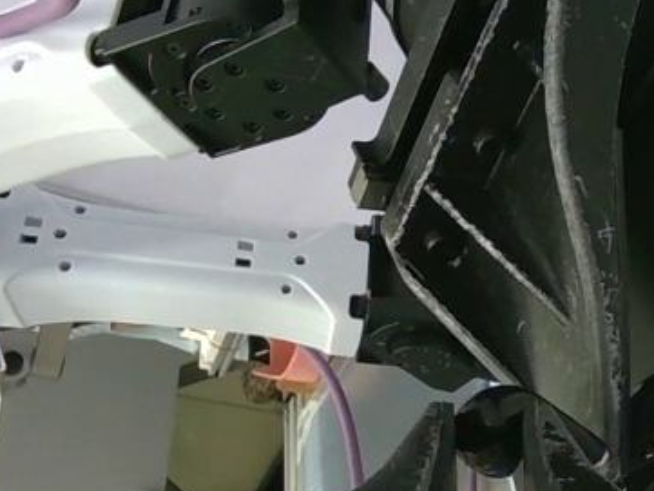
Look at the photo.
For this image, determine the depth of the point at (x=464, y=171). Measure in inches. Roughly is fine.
approximately 7 inches

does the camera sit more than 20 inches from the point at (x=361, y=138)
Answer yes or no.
yes

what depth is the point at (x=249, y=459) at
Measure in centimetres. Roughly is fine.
approximately 292 centimetres

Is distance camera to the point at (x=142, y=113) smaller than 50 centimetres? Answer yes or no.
yes

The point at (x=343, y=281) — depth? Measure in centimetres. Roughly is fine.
approximately 43 centimetres

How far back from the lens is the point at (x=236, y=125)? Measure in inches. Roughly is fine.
approximately 12 inches

